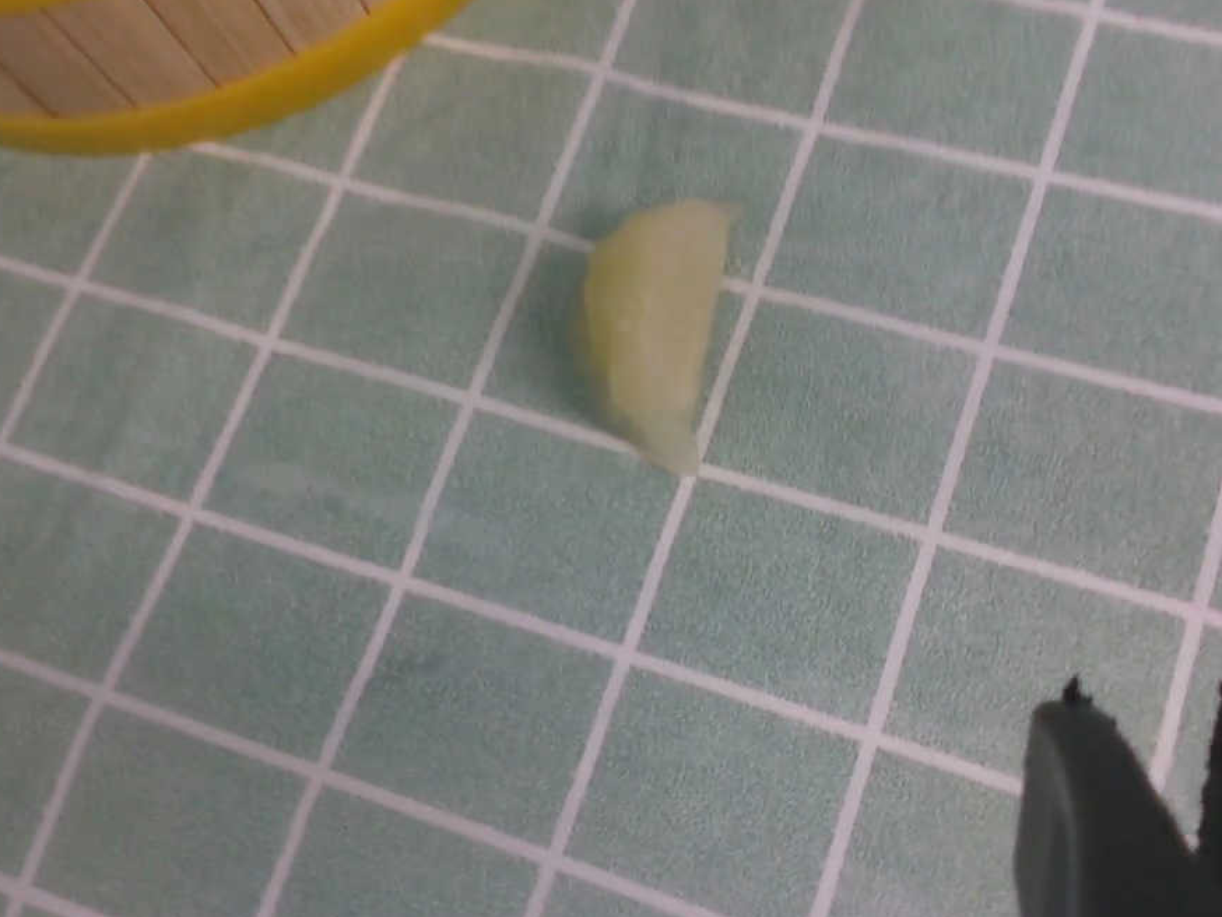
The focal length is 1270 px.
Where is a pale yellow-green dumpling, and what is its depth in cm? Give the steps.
Position in the image: (663, 257)
Opposite edges: (631, 441), (668, 204)
Span in pixels = √((668 - 631)² + (441 - 204)²) = 240 px
Real span ≈ 4.7 cm
Depth = focal length × real span / span in pixels = 1270 × 4.7 / 240 = 24.9 cm
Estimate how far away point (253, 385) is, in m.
0.271
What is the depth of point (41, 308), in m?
0.286
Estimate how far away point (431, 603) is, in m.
0.252
